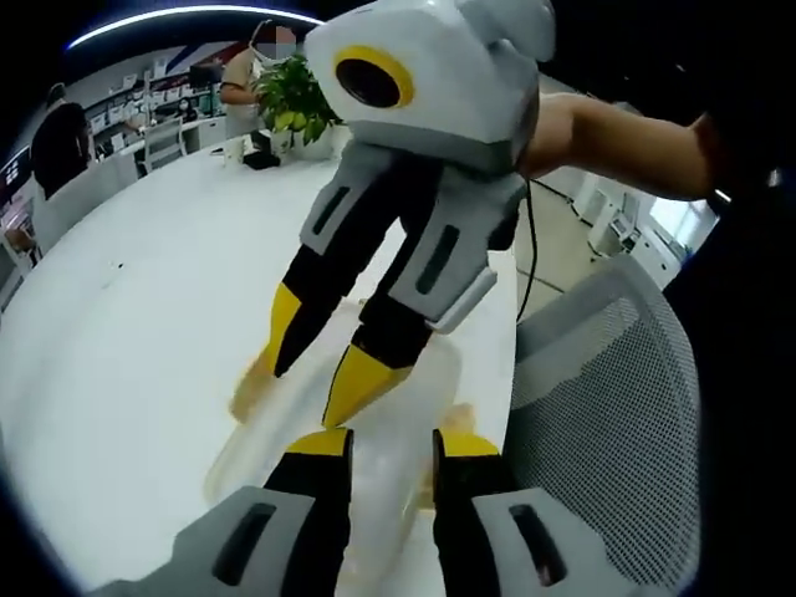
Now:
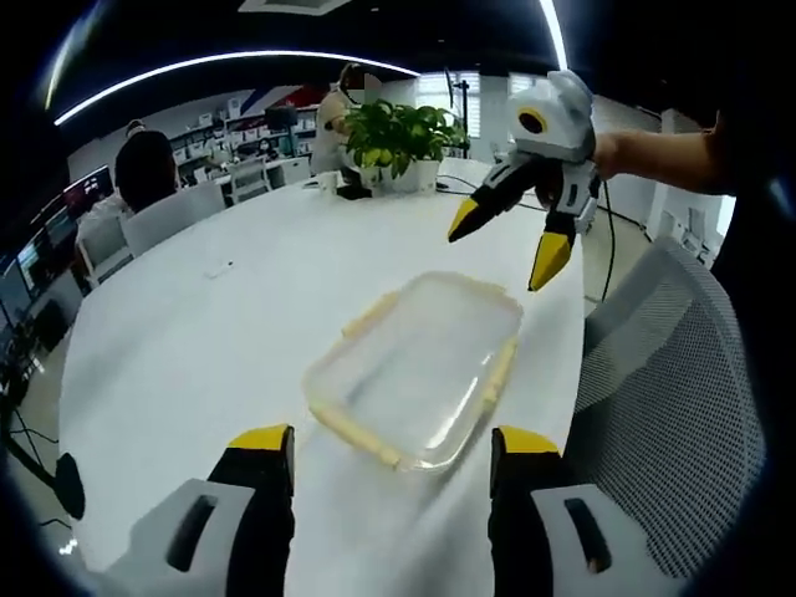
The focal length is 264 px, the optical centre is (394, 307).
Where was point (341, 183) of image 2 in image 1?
[250, 149]
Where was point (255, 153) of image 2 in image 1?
[174, 114]
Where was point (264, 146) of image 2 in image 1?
[183, 105]
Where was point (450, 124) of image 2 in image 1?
hidden
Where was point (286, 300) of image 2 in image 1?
[175, 318]
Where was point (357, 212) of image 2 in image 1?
[264, 183]
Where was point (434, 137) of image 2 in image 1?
hidden
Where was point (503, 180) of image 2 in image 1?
moved
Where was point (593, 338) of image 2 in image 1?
[526, 348]
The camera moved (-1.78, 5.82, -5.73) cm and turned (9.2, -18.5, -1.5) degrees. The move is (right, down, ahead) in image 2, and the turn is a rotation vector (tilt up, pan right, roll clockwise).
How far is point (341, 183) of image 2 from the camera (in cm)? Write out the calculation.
Match in image 1: (250, 149)
Lens distortion: too large to triangulate
Depth by eye ≈ 93.9 cm
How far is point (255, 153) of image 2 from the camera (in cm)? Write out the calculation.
Match in image 1: (174, 114)
Lens distortion: too large to triangulate
Depth by eye ≈ 400.7 cm
